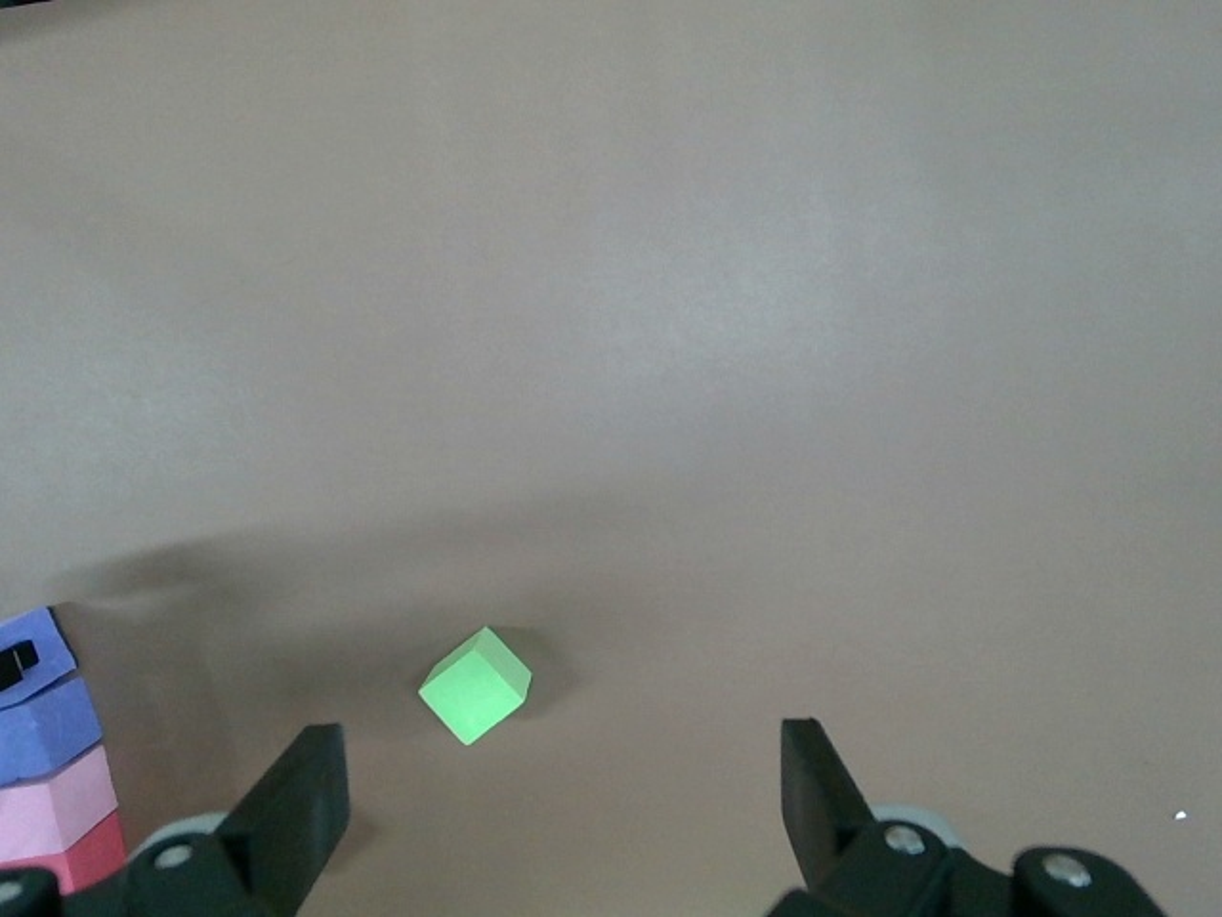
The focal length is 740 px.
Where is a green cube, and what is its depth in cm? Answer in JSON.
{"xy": [472, 688], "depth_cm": 57.9}
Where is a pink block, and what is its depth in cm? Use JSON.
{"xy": [48, 812], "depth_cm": 58.5}
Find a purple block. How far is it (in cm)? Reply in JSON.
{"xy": [52, 726], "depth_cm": 60.0}
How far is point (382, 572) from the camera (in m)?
0.63
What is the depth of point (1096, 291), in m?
0.60
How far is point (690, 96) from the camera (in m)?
0.59
